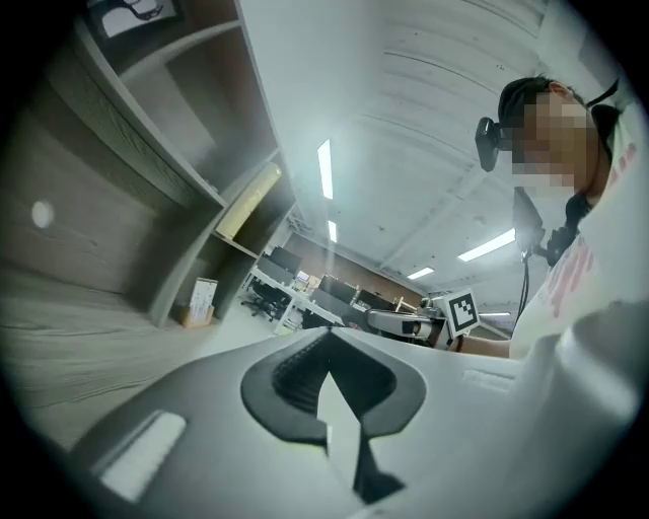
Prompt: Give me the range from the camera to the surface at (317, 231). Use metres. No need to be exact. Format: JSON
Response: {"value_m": 5.17}

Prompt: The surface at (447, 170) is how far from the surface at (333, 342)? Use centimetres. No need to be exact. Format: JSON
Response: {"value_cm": 227}

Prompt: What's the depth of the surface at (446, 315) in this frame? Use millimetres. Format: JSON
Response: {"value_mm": 194}

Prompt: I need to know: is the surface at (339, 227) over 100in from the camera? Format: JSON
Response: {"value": true}

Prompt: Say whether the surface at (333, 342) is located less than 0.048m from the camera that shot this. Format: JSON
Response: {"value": false}

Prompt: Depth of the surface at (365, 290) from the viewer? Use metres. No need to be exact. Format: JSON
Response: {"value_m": 4.95}

